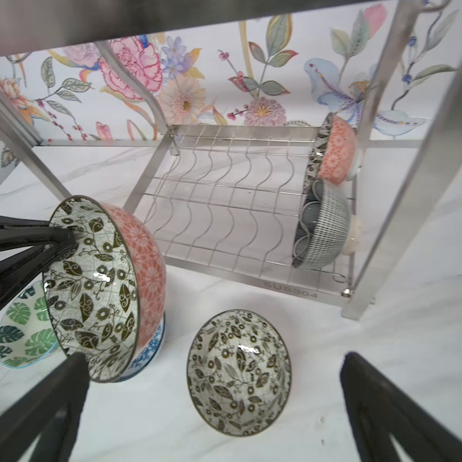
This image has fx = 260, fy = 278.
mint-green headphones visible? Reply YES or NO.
NO

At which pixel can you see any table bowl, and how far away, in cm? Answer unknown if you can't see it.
(238, 372), 31.6cm

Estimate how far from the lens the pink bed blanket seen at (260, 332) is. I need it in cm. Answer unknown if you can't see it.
unknown

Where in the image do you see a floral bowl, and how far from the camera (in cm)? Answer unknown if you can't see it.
(100, 292), 22.1cm

